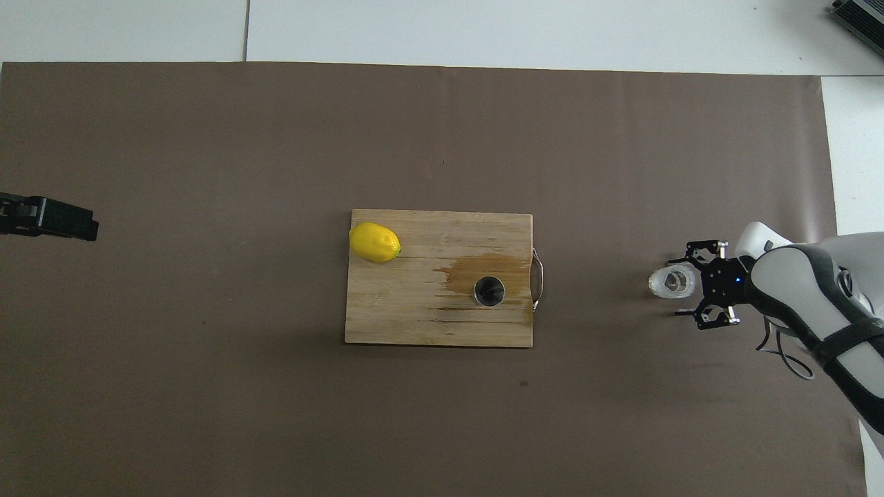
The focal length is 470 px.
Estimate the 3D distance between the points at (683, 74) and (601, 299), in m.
0.478
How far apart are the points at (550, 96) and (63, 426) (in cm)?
106.7
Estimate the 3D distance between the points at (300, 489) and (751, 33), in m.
1.222
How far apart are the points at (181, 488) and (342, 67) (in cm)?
81.5
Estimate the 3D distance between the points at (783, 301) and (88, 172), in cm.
113.4
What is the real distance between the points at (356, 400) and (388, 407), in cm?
5.8
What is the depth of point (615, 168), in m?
0.903
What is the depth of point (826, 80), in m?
0.934
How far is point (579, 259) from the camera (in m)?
0.886
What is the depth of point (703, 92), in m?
0.930
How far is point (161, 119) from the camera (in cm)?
91.3
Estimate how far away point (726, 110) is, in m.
0.927
